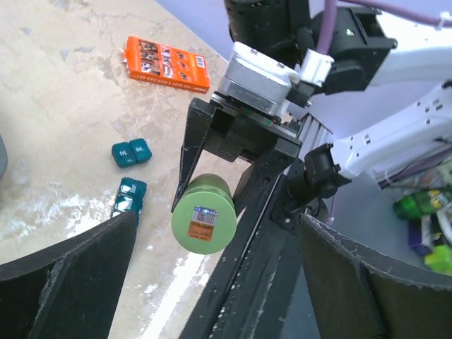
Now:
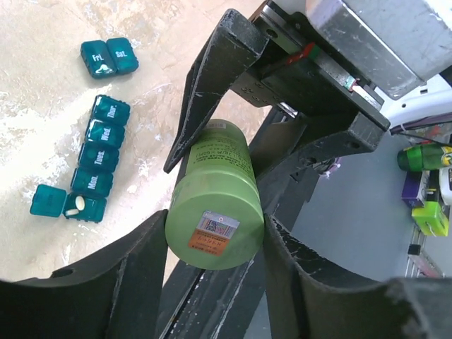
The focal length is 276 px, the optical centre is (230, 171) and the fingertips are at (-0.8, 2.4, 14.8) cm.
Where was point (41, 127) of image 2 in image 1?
[83, 204]
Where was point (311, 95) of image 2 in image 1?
[253, 137]
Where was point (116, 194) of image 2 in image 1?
[137, 252]
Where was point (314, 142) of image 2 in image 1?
[262, 164]
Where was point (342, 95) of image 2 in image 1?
[266, 130]
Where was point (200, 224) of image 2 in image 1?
[193, 217]
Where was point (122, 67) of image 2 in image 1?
[140, 157]
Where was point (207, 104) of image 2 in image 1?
[192, 154]
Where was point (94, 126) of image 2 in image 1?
[120, 199]
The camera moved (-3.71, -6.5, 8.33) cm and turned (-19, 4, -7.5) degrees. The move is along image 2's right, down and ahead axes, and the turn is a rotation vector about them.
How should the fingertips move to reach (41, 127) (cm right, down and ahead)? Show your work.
Match in image 1: (83, 204)
Lens distortion: small
Corrected for the turn = (83, 204) rotated by (19, -4, 7.5) degrees = (55, 89)
Shift in y = 89 − 127 = -38 px
Pixels from centre = 89 − 171 = -82 px
Depth = (focal length × move down − pixels from centre × move ahead) / shift = (276 × (-6.5) − (-82) × 8.33) / (-38) = (-1794 − (-683.06)) / (-38) = -1110.94 / (-38) = 29.2 cm
Right of the camera ≈ -20.3 cm
Down from the camera ≈ -4.7 cm
Offset = (right, down, depth) − fingertips = (-20.3, -4.7, 29.2) − (-0.8, 2.4, 14.8) = (-19.5, -7.1, 14.4) cm
Between the fingers? no
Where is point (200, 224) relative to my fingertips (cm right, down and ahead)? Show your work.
Match in image 1: (193, 217)
Lens distortion: small
Corrected for the turn = (193, 217) rotated by (19, -4, 7.5) degrees = (173, 118)
Shift in y = 118 − 224 = -106 px
Pixels from centre = 118 − 171 = -53 px
Depth = (focal length × move down − pixels from centre × move ahead) / shift = (276 × (-6.5) − (-53) × 8.33) / (-106) = (-1794 − (-441.49)) / (-106) = -1352.51 / (-106) = 12.8 cm
Right of the camera = (x − centre x) × depth / focal length = (200 − 230) × 12.8 / 276 = -1.4 cm
Down from the camera = (y − centre y) × depth / focal length = (224 − 171) × 12.8 / 276 = 2.5 cm
Offset = (right, down, depth) − fingertips = (-1.4, 2.5, 12.8) − (-0.8, 2.4, 14.8) = (-0.6, 0.1, -2.0) cm
Between the fingers? maybe
